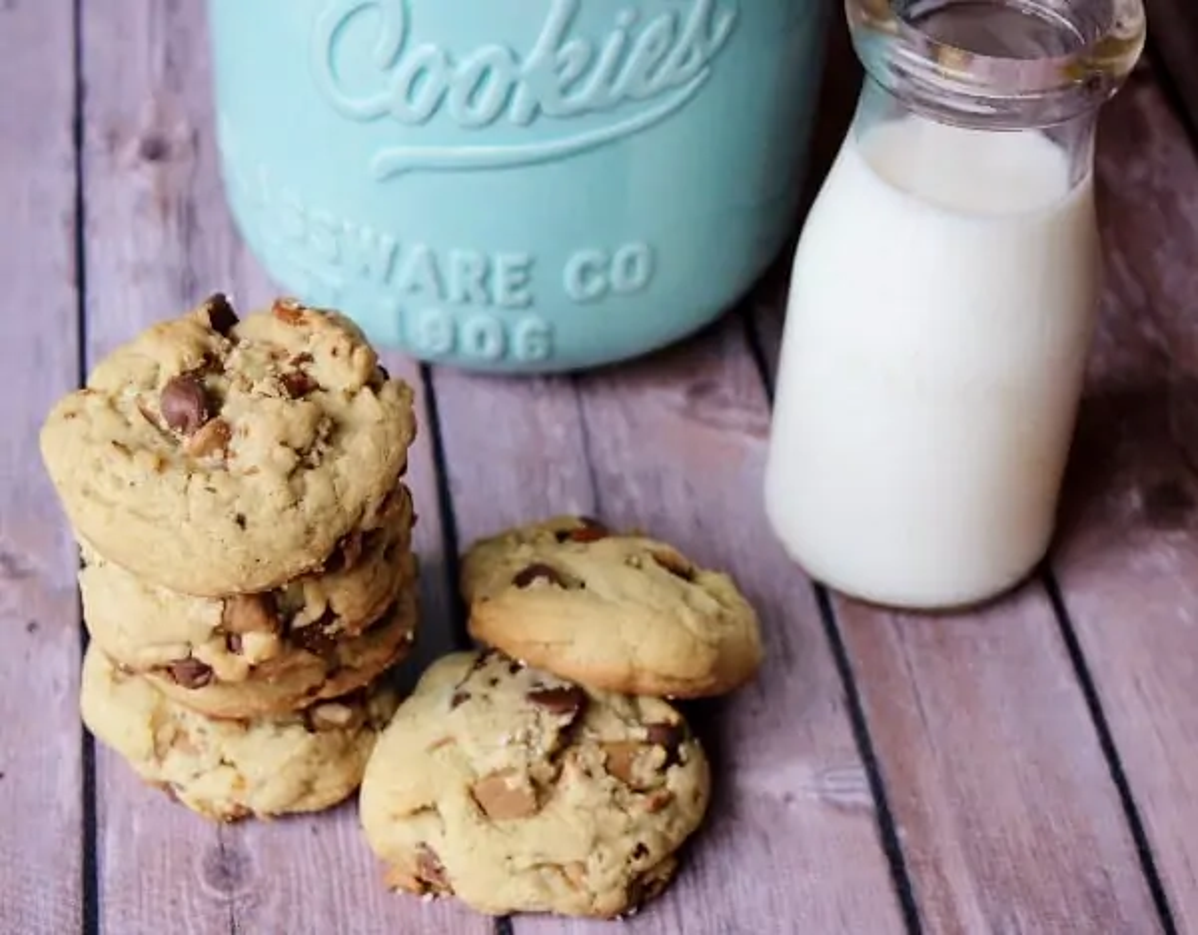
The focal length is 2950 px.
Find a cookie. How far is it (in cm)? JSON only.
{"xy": [228, 448], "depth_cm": 53.6}
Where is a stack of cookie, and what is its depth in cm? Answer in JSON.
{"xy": [242, 552], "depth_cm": 52.5}
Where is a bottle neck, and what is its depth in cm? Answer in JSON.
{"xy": [973, 134], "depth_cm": 57.9}
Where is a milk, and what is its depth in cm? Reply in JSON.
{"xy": [931, 364], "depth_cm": 58.8}
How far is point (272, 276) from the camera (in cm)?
68.1
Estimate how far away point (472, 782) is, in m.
0.559
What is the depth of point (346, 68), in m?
0.611
